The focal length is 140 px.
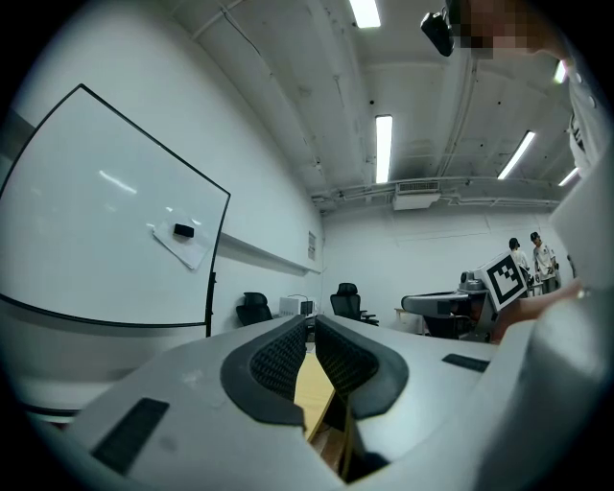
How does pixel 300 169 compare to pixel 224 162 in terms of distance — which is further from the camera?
pixel 300 169

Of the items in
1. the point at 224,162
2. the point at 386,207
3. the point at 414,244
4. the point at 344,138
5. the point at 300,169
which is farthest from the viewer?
the point at 386,207

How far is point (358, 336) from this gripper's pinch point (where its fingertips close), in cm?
4.2

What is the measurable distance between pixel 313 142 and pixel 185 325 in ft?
8.49

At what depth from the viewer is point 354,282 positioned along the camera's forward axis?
10.179 ft

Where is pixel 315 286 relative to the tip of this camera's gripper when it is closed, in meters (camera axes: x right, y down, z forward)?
(0.129, 0.850, 2.988)

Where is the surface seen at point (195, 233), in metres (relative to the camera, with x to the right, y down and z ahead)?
(-0.643, -0.066, 0.697)

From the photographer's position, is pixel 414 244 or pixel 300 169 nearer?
pixel 300 169

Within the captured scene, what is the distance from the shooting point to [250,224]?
4.428 ft

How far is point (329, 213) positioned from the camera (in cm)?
384.9

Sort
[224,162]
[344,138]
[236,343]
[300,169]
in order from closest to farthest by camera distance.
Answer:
[236,343] → [224,162] → [344,138] → [300,169]

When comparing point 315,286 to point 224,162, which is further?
point 315,286

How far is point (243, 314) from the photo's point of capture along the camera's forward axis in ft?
3.77

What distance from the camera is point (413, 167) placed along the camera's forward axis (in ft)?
7.61

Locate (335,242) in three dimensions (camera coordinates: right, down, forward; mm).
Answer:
(657, -73, 3561)

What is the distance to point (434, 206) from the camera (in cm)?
284.3

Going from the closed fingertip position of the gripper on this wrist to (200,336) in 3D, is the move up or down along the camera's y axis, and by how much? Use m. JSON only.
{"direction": "down", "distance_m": 0.658}

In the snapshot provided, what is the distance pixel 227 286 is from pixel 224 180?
92.5 centimetres

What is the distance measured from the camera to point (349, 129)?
1792mm

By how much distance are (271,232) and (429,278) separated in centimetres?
322.8

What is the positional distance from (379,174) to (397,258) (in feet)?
6.10

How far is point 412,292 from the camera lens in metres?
2.59

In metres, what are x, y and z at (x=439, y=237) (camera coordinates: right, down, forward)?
(2.967, -0.176, 2.627)

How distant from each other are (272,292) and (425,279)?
9.934 feet

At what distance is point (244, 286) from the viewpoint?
1382 mm

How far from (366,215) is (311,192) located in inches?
59.42

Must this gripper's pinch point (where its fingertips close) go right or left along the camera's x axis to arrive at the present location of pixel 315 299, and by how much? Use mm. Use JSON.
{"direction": "right", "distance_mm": 75}
